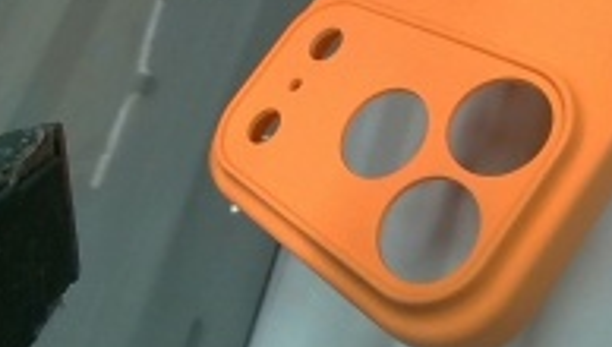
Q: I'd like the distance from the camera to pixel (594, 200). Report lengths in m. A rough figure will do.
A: 0.10 m
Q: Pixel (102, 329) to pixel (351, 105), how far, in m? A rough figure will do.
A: 0.13 m
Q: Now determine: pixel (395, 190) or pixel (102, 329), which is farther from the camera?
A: pixel (102, 329)
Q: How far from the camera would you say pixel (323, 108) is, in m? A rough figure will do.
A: 0.13 m
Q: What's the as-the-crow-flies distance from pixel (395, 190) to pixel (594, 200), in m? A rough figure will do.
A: 0.03 m
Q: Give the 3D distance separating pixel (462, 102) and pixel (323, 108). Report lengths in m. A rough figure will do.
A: 0.03 m
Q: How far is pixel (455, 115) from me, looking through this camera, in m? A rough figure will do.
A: 0.11 m
